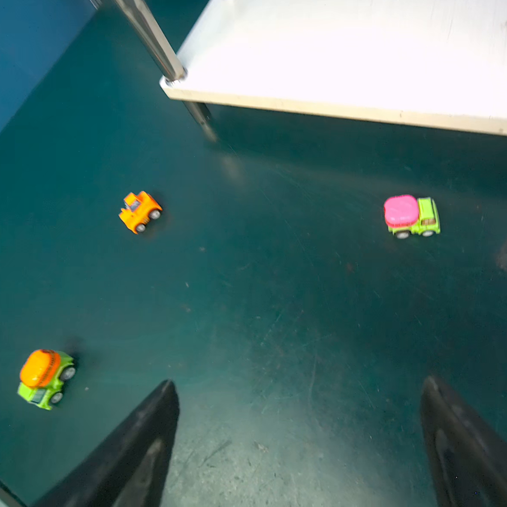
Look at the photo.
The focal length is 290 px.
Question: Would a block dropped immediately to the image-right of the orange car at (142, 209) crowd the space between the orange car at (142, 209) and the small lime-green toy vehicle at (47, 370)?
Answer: no

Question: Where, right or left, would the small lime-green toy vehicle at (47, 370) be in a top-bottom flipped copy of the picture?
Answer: left

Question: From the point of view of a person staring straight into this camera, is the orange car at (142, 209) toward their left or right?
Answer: right

